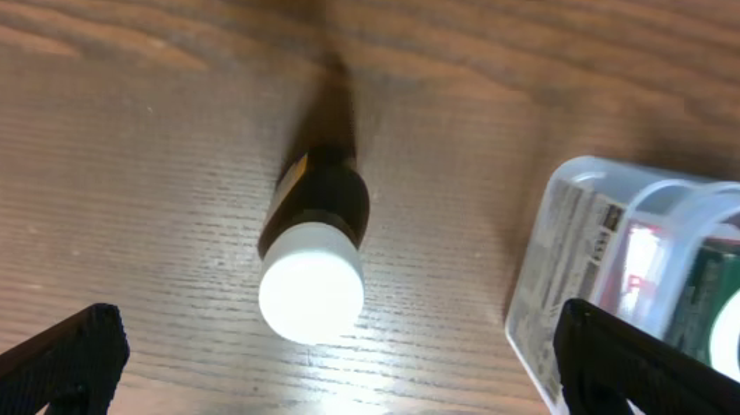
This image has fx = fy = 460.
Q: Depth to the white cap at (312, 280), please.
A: 12.2 centimeters
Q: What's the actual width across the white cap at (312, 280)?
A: 2.8 centimeters
